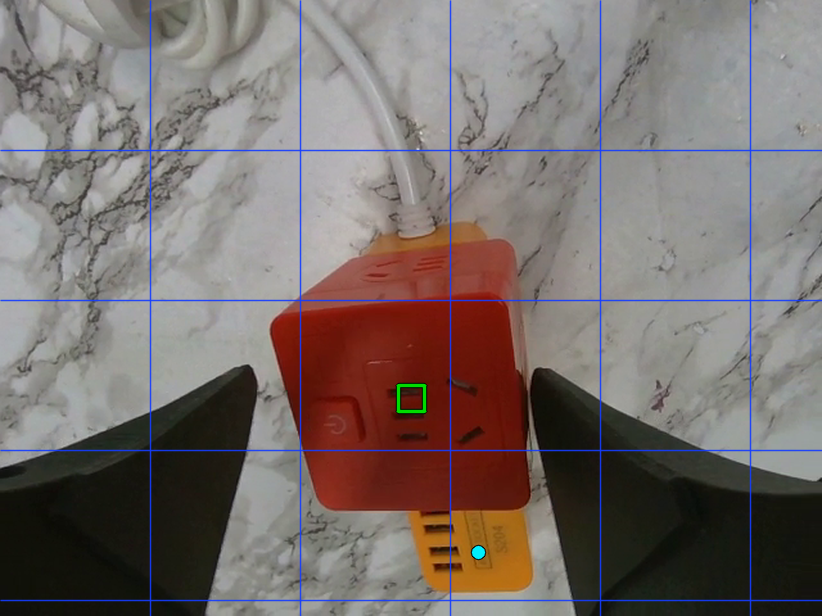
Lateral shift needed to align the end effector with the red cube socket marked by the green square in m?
right by 0.006m
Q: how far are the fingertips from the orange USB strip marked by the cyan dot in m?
0.111m
